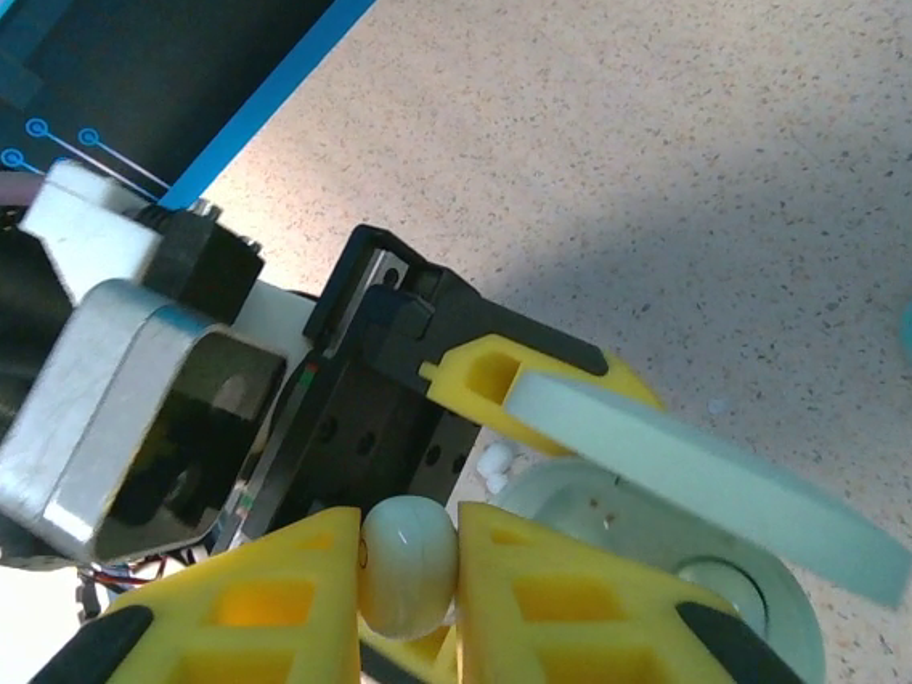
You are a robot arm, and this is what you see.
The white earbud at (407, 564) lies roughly 12mm from the fingertips.
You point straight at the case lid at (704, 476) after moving 38mm to the right and 17mm up.
